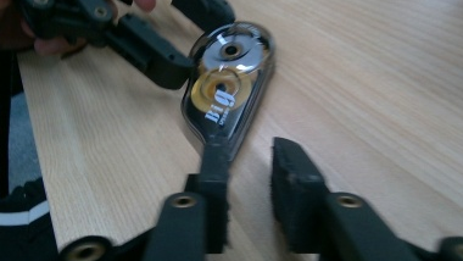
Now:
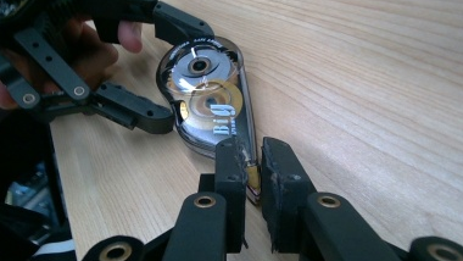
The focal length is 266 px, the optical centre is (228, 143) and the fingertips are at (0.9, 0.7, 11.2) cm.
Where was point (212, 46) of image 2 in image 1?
[251, 35]
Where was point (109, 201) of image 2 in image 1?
[100, 174]
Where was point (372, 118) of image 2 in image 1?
[394, 137]
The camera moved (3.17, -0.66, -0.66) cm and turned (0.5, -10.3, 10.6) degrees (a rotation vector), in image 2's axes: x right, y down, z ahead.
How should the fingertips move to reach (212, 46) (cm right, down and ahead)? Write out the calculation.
Match in image 1: (251, 35)
Lens distortion: small
Without the rotation = (251, 35) rotated by (-0.5, 10.3, -10.6) degrees = (279, 28)
Disparity in x = 279 - 212 = 67 px
Pixels from centre = 279 - 228 = 51 px
Depth = (focal length * move right - pixels from centre * move ahead) / disparity = (266 * 3.17 - 51 * (-0.66)) / 67 = (843.22 - (-33.66)) / 67 = 876.88 / 67 = 13.1 cm
Right of the camera = (x - centre x) * depth / focal length = (212 - 228) * 13.1 / 266 = -0.8 cm
Down from the camera = (y - centre y) * depth / focal length = (46 - 143) * 13.1 / 266 = -4.8 cm
Offset = (right, down, depth) - fingertips = (-0.8, -4.8, 13.1) - (0.9, 0.7, 11.2) = (-1.7, -5.5, 1.9) cm
Would the fingertips close on that exact spot? no
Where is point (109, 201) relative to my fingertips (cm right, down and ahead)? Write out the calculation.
Match in image 1: (100, 174)
Lens distortion: small
Without the rotation = (100, 174) rotated by (-0.5, 10.3, -10.6) degrees = (162, 192)
Disparity in x = 162 - 109 = 53 px
Pixels from centre = 162 - 228 = -66 px
Depth = (focal length * move right - pixels from centre * move ahead) / disparity = (266 * 3.17 - (-66) * (-0.66)) / 53 = (843.22 - 43.56) / 53 = 799.66 / 53 = 15.1 cm
Right of the camera = (x - centre x) * depth / focal length = (109 - 228) * 15.1 / 266 = -6.8 cm
Down from the camera = (y - centre y) * depth / focal length = (201 - 143) * 15.1 / 266 = 3.3 cm
Offset = (right, down, depth) - fingertips = (-6.8, 3.3, 15.1) - (0.9, 0.7, 11.2) = (-7.7, 2.6, 3.9) cm
Would the fingertips close on that exact spot? no
